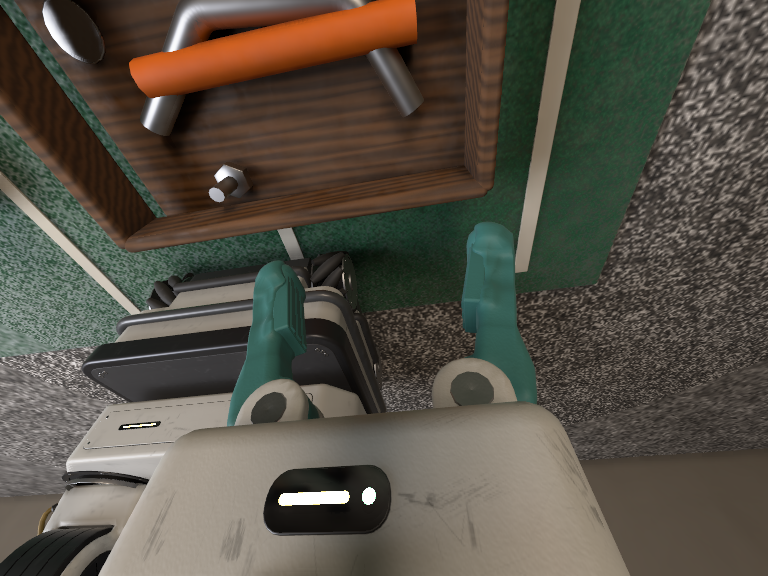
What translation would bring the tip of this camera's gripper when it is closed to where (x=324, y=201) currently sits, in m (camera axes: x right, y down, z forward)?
(-0.084, -0.113, 0.282)

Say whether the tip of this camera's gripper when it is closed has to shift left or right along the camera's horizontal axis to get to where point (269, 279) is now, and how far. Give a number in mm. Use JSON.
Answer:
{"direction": "left", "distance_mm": 44}

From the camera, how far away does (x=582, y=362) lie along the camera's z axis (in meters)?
0.842

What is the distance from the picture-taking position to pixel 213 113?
1.348ft

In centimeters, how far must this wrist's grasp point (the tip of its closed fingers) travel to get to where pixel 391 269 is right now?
48.1

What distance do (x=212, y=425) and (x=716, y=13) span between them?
0.845m

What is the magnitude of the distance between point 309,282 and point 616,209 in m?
0.579

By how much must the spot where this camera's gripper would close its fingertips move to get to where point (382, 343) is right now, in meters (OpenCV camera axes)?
(-0.002, 0.166, 0.659)

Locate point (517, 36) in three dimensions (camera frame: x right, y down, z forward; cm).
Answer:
(17.4, -32.8, 36.6)

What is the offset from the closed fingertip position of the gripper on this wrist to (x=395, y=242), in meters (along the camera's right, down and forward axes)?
(0.025, -0.080, 0.438)

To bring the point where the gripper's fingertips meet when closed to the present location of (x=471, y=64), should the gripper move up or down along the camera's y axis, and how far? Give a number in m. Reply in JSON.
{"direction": "up", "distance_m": 0.248}

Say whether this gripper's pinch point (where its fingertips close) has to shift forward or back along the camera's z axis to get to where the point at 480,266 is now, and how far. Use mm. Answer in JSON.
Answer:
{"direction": "back", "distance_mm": 29}

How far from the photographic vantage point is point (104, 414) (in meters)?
0.408

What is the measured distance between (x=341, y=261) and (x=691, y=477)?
71.57 inches

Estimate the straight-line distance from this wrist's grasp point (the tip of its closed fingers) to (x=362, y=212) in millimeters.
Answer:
288

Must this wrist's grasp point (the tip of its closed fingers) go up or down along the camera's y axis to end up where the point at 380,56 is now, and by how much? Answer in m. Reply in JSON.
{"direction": "up", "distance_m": 0.273}

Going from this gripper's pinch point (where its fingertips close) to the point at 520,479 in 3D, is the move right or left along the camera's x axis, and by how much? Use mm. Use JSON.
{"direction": "right", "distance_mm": 20}

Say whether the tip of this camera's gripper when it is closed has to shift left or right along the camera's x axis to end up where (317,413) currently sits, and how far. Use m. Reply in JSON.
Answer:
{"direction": "left", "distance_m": 0.017}

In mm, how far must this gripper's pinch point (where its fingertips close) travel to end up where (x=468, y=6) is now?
364

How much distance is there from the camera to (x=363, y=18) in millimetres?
314
